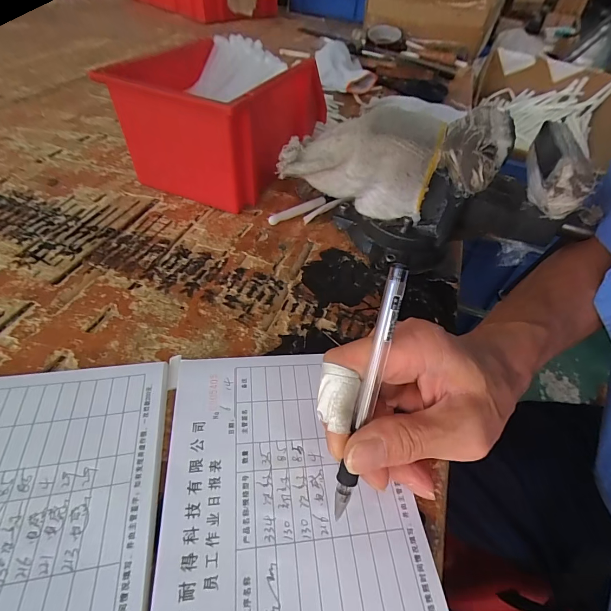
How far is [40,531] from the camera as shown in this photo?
0.587 feet

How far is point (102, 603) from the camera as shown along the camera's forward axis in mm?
162

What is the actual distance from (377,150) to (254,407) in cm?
22.7

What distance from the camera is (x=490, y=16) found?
0.929 metres

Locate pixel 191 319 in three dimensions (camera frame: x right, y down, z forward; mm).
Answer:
(-92, 12, 285)

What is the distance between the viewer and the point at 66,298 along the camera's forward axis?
29.2 cm

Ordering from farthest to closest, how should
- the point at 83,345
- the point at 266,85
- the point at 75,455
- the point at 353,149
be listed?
the point at 266,85
the point at 353,149
the point at 83,345
the point at 75,455

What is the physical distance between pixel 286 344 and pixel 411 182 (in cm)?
17.7

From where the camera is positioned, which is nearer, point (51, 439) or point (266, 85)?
point (51, 439)

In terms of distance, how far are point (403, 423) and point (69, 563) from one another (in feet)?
0.574

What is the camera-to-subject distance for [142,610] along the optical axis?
16.2cm

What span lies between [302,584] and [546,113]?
1222 millimetres

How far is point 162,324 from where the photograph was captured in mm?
280

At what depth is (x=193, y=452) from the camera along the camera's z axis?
0.207 metres

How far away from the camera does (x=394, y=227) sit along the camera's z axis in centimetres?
33.7

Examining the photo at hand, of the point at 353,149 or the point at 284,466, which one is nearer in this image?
the point at 284,466

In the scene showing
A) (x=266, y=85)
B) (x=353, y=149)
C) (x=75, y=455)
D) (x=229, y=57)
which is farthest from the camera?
(x=229, y=57)

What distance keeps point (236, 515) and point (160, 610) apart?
0.160ft

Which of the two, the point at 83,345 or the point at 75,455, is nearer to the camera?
the point at 75,455

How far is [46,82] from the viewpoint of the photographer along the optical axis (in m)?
0.639

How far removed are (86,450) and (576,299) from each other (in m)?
0.359

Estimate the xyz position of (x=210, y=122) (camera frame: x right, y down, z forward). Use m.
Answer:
(-0.084, -0.161, 0.311)

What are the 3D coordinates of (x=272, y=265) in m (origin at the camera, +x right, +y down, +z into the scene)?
(-0.031, -0.038, 0.337)
